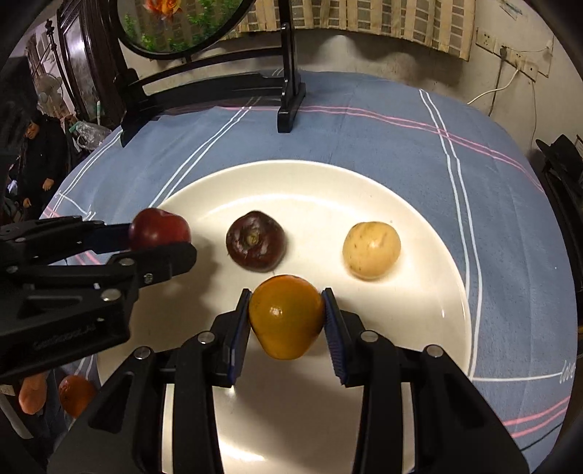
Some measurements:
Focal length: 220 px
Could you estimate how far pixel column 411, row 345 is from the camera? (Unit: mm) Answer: 117 millimetres
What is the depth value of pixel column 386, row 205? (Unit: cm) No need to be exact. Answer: 15 centimetres
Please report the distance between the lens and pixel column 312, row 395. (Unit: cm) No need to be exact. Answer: 11 centimetres
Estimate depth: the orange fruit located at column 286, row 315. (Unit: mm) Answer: 95 millimetres
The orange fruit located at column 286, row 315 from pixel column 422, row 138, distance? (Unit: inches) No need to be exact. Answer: 10 inches
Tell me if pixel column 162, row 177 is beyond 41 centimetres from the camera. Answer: no
